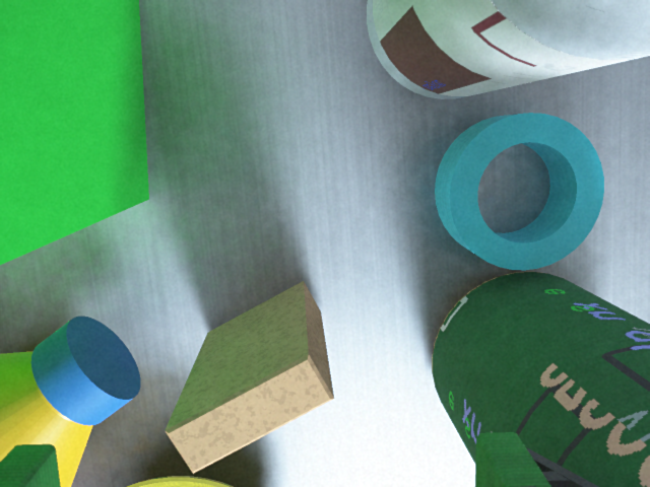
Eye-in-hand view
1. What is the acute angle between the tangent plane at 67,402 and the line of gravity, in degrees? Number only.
82
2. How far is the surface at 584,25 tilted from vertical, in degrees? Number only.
0
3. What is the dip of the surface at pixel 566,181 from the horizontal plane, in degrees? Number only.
90
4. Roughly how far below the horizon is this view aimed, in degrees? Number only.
79
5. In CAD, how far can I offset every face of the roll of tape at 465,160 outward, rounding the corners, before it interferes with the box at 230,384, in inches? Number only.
2.1
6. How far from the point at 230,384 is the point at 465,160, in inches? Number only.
3.8
